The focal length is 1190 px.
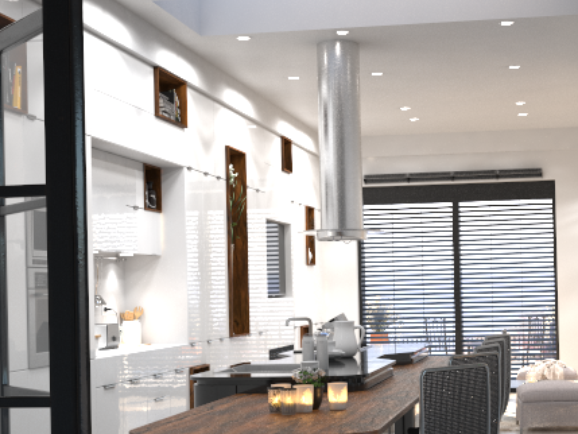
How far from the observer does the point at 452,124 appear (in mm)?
14533

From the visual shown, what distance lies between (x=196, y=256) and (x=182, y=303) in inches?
18.3

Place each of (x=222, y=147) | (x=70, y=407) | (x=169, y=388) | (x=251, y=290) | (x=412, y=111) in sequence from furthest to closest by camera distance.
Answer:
(x=412, y=111), (x=251, y=290), (x=222, y=147), (x=169, y=388), (x=70, y=407)

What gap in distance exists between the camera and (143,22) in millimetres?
8797

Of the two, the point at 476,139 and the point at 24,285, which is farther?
the point at 476,139

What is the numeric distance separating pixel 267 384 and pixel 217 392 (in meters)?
0.29

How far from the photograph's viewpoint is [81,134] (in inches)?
115

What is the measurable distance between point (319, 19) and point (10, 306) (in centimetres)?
653

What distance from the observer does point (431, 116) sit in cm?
1383

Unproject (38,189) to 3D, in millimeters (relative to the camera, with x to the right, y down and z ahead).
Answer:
(-606, -65, 2954)

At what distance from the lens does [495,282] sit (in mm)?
15263

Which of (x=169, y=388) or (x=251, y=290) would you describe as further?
(x=251, y=290)

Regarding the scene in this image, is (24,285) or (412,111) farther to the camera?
(412,111)

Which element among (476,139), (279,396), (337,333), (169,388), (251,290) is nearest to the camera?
(279,396)

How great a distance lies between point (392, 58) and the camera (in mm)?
10356

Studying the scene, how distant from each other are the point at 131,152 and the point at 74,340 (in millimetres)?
5980

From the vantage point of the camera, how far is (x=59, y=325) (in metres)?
2.92

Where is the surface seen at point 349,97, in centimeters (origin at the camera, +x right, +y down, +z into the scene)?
(49, -95, 956)

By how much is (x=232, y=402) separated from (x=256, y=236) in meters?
5.96

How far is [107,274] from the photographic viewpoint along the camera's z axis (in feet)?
31.1

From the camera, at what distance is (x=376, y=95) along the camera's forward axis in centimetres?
1226

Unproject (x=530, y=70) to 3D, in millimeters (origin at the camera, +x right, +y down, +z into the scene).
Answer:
(2232, -1352, 11007)

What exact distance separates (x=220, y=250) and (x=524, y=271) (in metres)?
5.78
